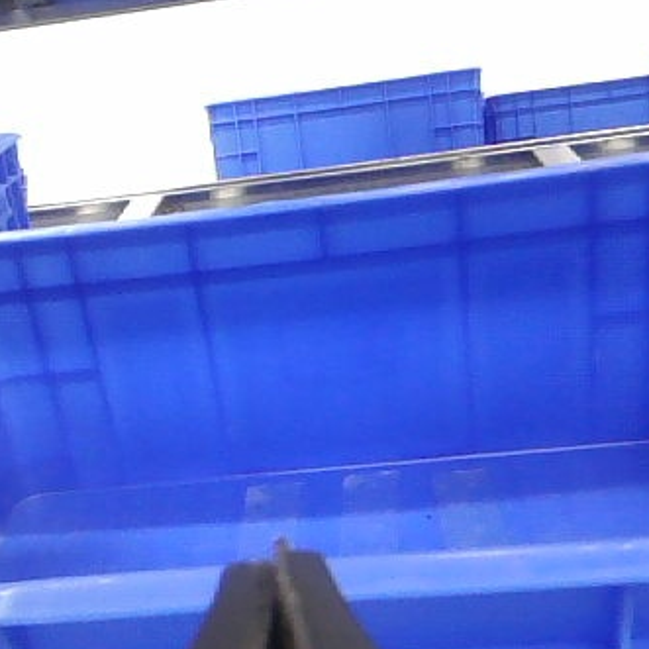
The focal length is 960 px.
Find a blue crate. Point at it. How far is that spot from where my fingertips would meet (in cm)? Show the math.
Where the fingertips would meet: pixel (281, 630), depth ≈ 11.7 cm
Blue crate: pixel (434, 112), depth ≈ 151.8 cm
Ahead = object depth − fingertip depth = 151.8 − 11.7 = 140.1 cm
Right of the fingertips ≈ 27.6 cm
Down from the fingertips ≈ -42.9 cm
Straight-line distance = √(ahead² + right² + down²) = √(140.1² + 27.6² + (-42.9)²) = 149.1 cm
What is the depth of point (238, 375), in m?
0.534
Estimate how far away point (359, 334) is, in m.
0.518
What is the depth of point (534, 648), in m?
0.217
